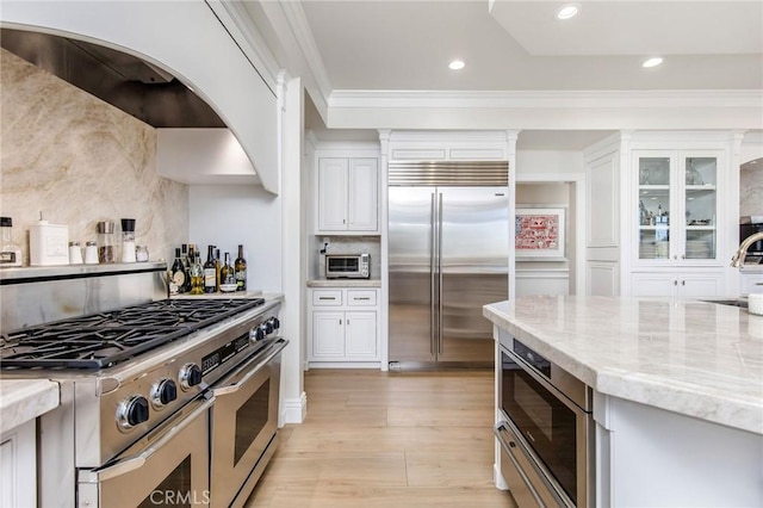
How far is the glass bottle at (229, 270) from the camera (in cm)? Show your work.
Edges: (228, 252), (228, 292)
True size ≈ 26.4 cm
Size in the image = 292 - 252 = 40 px
Focal length ≈ 370 px
Depth = focal length × true size / size in the image = 370 × 26.4 / 40 = 244.2 cm
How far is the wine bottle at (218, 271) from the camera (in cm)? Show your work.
Edges: (217, 247), (219, 291)
True size ≈ 28.3 cm
Size in the image = √((219 - 217)² + (291 - 247)²) = 44 px
Depth = focal length × true size / size in the image = 370 × 28.3 / 44 = 238.0 cm
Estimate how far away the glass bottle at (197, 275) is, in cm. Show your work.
Edges: (196, 250), (197, 294)
True size ≈ 27.5 cm
Size in the image = √((197 - 196)² + (294 - 250)²) = 44 px
Depth = focal length × true size / size in the image = 370 × 27.5 / 44 = 231.2 cm
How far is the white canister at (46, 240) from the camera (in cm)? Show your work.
Edges: (46, 220), (46, 266)
True size ≈ 16.9 cm
Size in the image = 266 - 220 = 46 px
Depth = focal length × true size / size in the image = 370 × 16.9 / 46 = 135.9 cm
